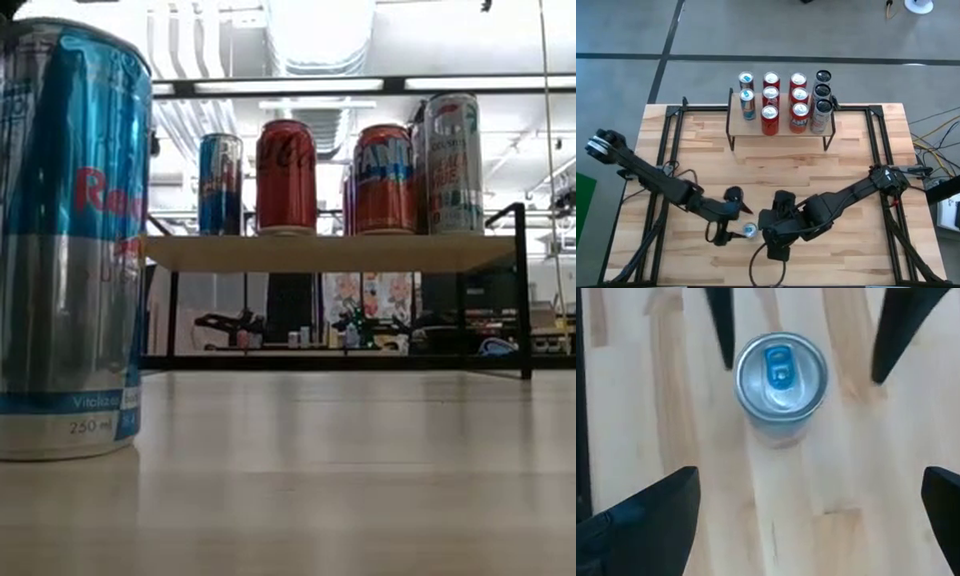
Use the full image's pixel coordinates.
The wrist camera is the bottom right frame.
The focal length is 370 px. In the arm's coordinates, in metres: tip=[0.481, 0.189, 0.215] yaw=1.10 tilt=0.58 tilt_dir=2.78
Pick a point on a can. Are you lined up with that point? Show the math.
Can: pixel (781, 376)
Spot straight below the gripper: (816, 501)
Error right in the picture: about -0.020 m
Error up in the picture: about 0.064 m
Picture right, in the arm's axes = (cos(yaw), sin(yaw)) = (cos(1.10), sin(1.10)) = (0.454, 0.891)
Picture up, in the arm's axes = (-sin(yaw), cos(yaw)) = (-0.891, 0.454)
Move = error right * picture right + error up * picture up = -0.020 * (0.454, 0.891) + 0.064 * (-0.891, 0.454) = (-0.066, 0.011) m
New position = tip + move = (0.481, 0.189) + (-0.066, 0.011) = (0.415, 0.200) m
Length of the move = sqrt((-0.066)^2 + 0.011^2) = 0.067 m
Lined up (within 0.02 m)? 0.067 >= 0.02, so no
